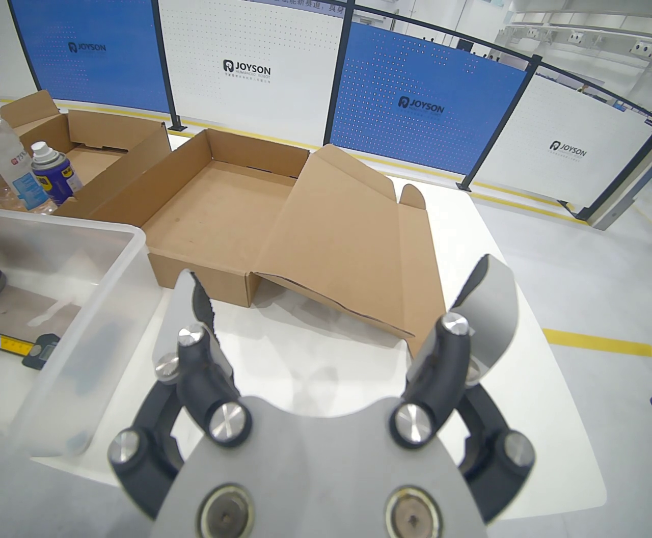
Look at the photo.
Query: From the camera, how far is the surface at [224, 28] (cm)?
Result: 179.9
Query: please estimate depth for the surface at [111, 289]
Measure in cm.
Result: 19.6
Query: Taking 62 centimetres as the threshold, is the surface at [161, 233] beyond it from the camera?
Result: No
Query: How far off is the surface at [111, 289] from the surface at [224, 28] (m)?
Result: 2.517
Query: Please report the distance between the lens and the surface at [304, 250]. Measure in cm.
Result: 30.7
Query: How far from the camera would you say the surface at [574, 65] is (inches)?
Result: 83.2
